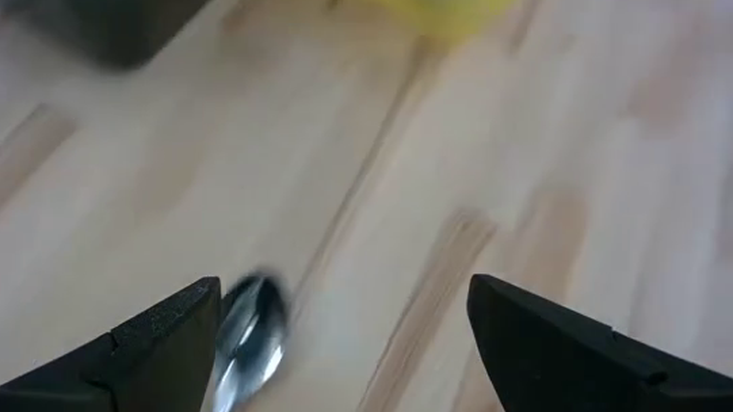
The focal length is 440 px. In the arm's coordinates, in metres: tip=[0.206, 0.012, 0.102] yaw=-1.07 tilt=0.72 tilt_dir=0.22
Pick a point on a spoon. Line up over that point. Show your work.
Spoon: at (244, 353)
Going straight down, the gripper lands at: (279, 329)
Error right in the picture ≈ -0.015 m
Error up in the picture ≈ -0.010 m
Picture right, in the arm's axes = (cos(yaw), sin(yaw)) = (cos(-1.07), sin(-1.07)) = (0.480, -0.877)
Picture up, in the arm's axes = (-sin(yaw), cos(yaw)) = (0.877, 0.480)
Move = error right × picture right + error up × picture up = -0.015 × (0.480, -0.877) + (-0.010) × (0.877, 0.480) = (-0.016, 0.008) m
Goal = tip + move = (0.206, 0.012) + (-0.016, 0.008) = (0.190, 0.020) m
Distance to move = √((-0.016)² + 0.008²) = 0.018 m
Lined up already (within 0.02 m)? 0.018 < 0.02, so yes
